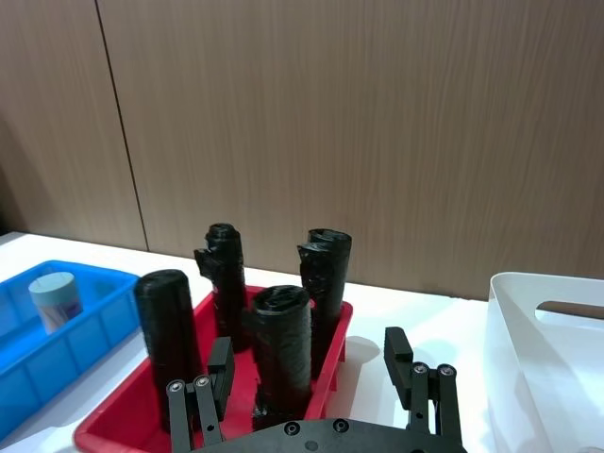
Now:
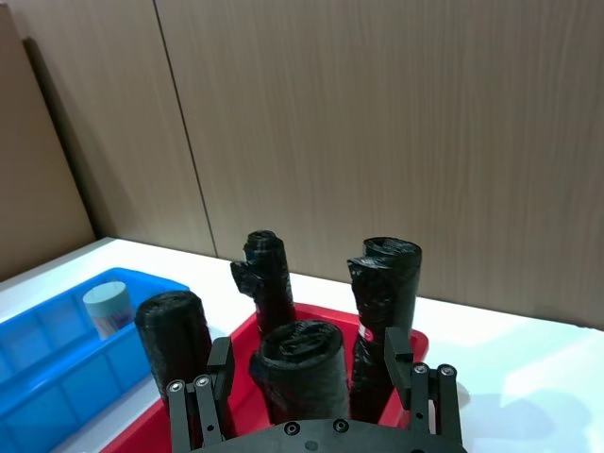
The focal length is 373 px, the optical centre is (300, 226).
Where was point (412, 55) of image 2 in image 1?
[339, 86]
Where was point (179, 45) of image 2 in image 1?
[122, 47]
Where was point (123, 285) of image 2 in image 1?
[70, 275]
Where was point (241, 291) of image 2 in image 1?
[202, 274]
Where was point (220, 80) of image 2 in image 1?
[164, 85]
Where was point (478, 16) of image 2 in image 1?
[388, 65]
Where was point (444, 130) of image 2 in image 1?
[361, 147]
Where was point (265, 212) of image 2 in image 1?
[202, 209]
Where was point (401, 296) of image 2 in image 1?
[337, 272]
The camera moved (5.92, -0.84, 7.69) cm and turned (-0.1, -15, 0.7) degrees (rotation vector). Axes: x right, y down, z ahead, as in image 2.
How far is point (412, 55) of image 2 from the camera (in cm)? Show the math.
Match in image 1: (339, 86)
Lens distortion: small
Without the rotation = (339, 86) rotated by (0.1, 15, -0.7) degrees = (441, 75)
Parallax in x = 441 − 412 = 29 px
Pixels from centre = 441 − 300 = 141 px
Depth = (focal length × move right − pixels from centre × move ahead) / parallax = (373 × 5.92 − 141 × 7.69) / 29 = (2208.16 − 1084.29) / 29 = 1123.87 / 29 = 38.8 cm
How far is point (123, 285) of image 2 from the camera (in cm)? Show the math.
Match in image 1: (70, 275)
Lens distortion: small
Without the rotation = (70, 275) rotated by (0.1, 15, -0.7) degrees = (189, 271)
Parallax in x = 189 − 123 = 66 px
Pixels from centre = 189 − 300 = -111 px
Depth = (focal length × move right − pixels from centre × move ahead) / parallax = (373 × 5.92 − (-111) × 7.69) / 66 = (2208.16 − (-853.59)) / 66 = 3061.75 / 66 = 46.4 cm
